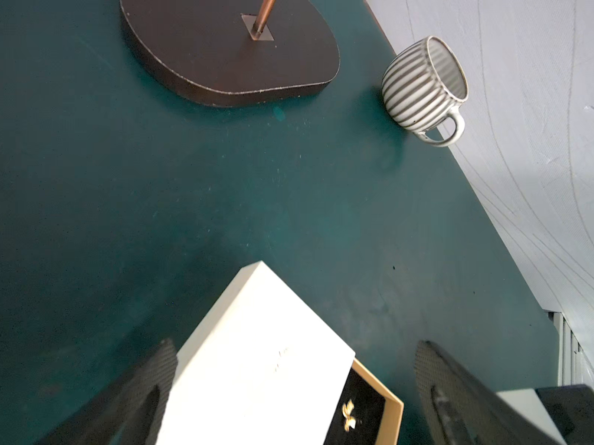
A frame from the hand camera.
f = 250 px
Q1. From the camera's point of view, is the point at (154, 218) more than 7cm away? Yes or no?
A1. Yes.

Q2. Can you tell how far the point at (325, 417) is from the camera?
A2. The depth of the point at (325, 417) is 14.7cm.

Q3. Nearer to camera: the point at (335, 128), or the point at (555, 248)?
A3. Of the point at (335, 128) and the point at (555, 248), the one in front from the camera's view is the point at (335, 128).

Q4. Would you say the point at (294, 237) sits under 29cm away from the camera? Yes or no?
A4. Yes.

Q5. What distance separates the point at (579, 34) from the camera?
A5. The point at (579, 34) is at a depth of 31.6cm.

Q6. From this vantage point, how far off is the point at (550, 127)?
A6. The photo places the point at (550, 127) at a depth of 37.6cm.

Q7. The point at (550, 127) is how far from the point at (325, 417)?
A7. As the crow flies, the point at (325, 417) to the point at (550, 127) is 49.8cm.

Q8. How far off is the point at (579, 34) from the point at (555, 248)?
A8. The segment joining the point at (555, 248) and the point at (579, 34) has a length of 31.9cm.

